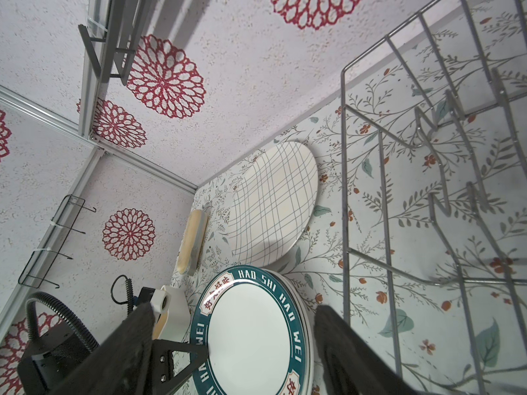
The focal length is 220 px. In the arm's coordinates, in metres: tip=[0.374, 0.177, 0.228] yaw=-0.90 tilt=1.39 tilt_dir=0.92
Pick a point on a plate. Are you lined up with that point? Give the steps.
Plate: pixel (246, 317)
Where the gripper would land if lowered straight down: (448, 378)
Gap right in the picture ≈ -0.215 m
Gap up in the picture ≈ 0.093 m
Picture right, in the arm's axes = (cos(yaw), sin(yaw)) = (cos(-0.90), sin(-0.90)) = (0.622, -0.783)
Picture up, in the arm's axes = (-sin(yaw), cos(yaw)) = (0.783, 0.622)
Move = gap right × picture right + gap up × picture up = -0.215 × (0.622, -0.783) + 0.093 × (0.783, 0.622) = (-0.061, 0.226) m
New position = tip + move = (0.374, 0.177) + (-0.061, 0.226) = (0.313, 0.403) m
Distance to move = √((-0.061)² + 0.226²) = 0.234 m
Lined up (within 0.02 m)? 0.234 ≥ 0.02, so no
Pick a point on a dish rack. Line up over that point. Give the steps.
Dish rack: pixel (439, 113)
Where the gripper would land if lowered straight down: (448, 378)
Gap right in the picture ≈ 0.132 m (measured parallel to the ground, though from here the point appears left of the landing spot)
Gap up in the picture ≈ 0.232 m
Picture right, in the arm's axes = (cos(yaw), sin(yaw)) = (cos(-0.90), sin(-0.90)) = (0.622, -0.783)
Picture up, in the arm's axes = (-sin(yaw), cos(yaw)) = (0.783, 0.622)
Move = gap right × picture right + gap up × picture up = 0.132 × (0.622, -0.783) + 0.232 × (0.783, 0.622) = (0.264, 0.041) m
New position = tip + move = (0.374, 0.177) + (0.264, 0.041) = (0.638, 0.218) m
Distance to move = √(0.264² + 0.041²) = 0.267 m
Lined up already (within 0.02 m)? 0.267 ≥ 0.02, so no
